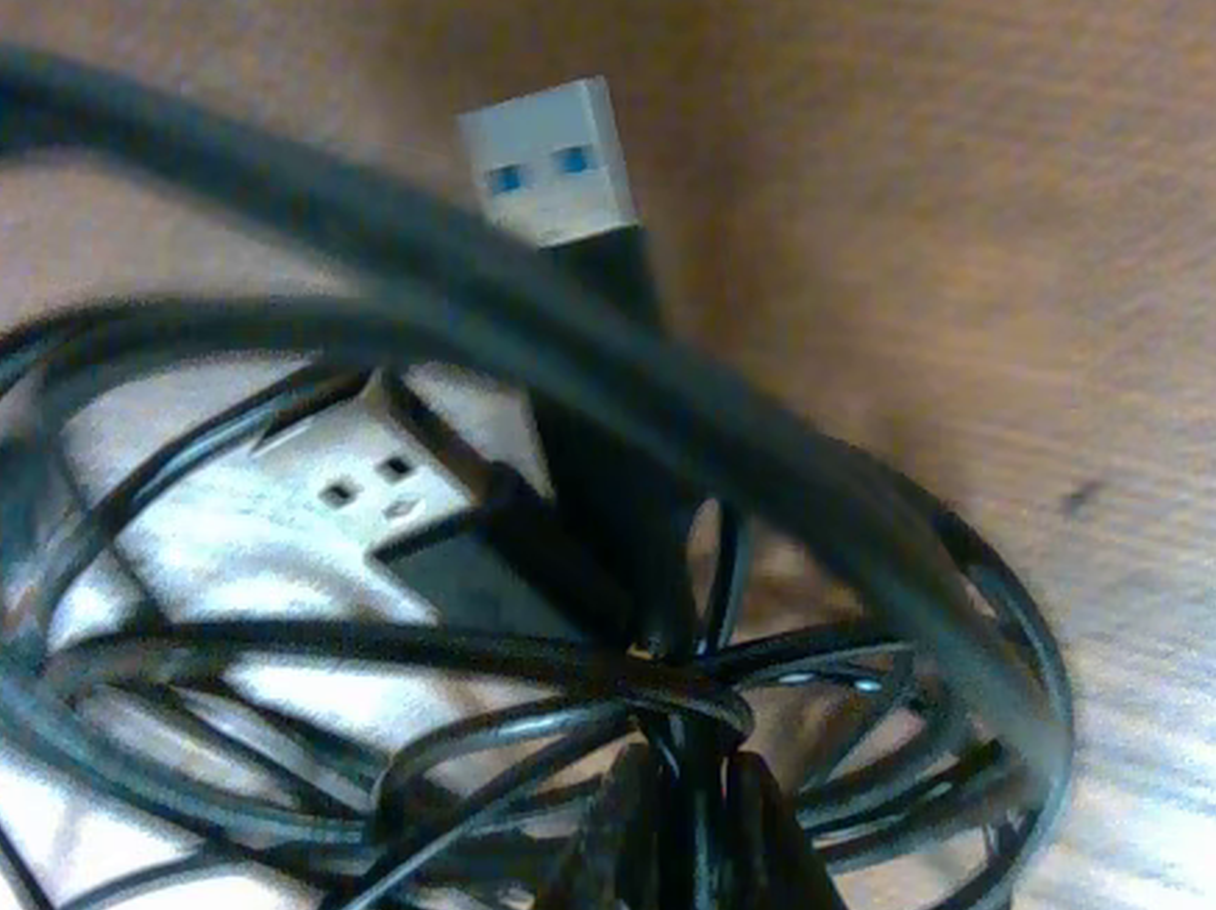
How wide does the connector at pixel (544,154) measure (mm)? It measures about 19 millimeters.
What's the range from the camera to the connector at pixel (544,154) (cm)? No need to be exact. 11 centimeters from the camera.
